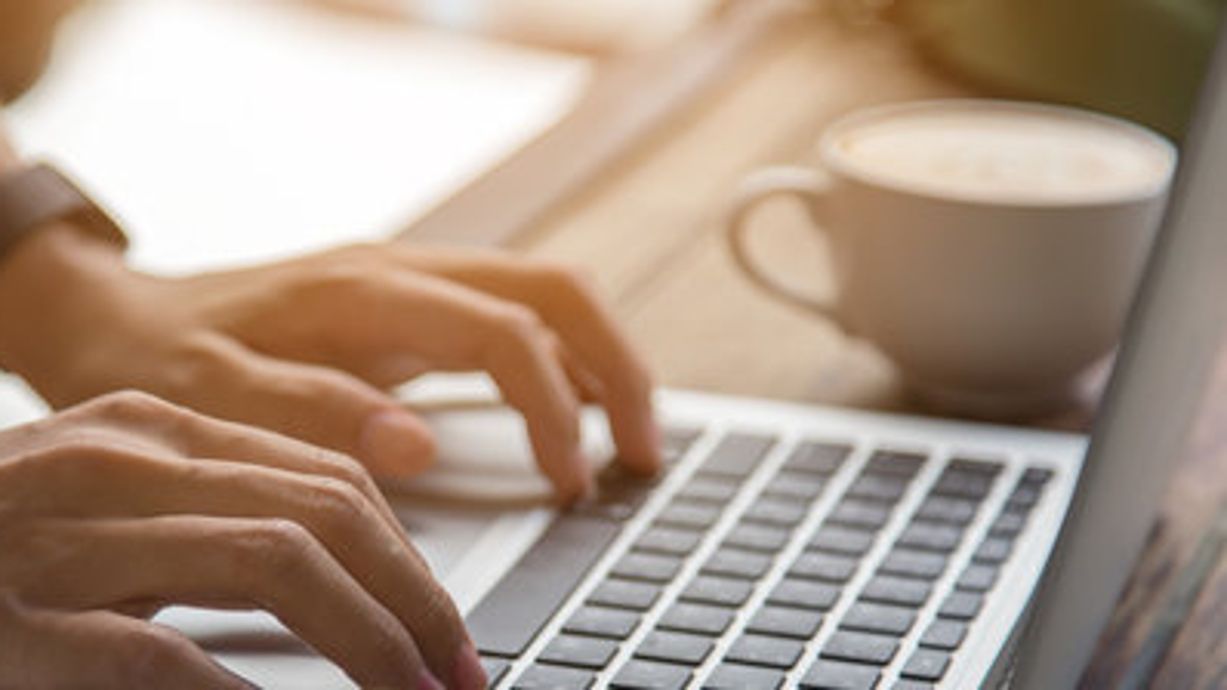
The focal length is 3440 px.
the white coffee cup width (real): 12.3 centimetres
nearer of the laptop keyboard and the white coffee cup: the laptop keyboard
